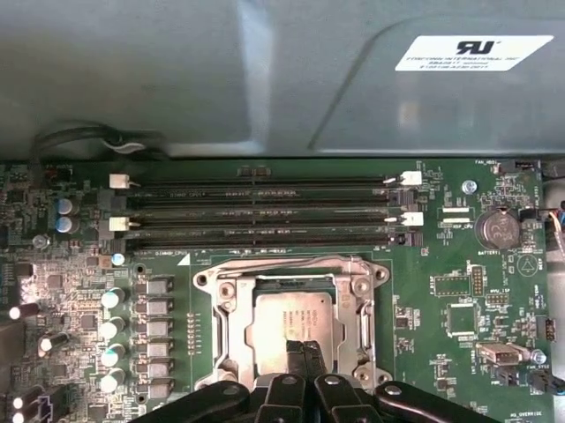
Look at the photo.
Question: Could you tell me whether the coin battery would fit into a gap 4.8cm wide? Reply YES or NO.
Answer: YES

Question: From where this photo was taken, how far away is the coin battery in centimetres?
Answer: 18.6cm

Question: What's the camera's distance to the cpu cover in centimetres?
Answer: 17.5cm

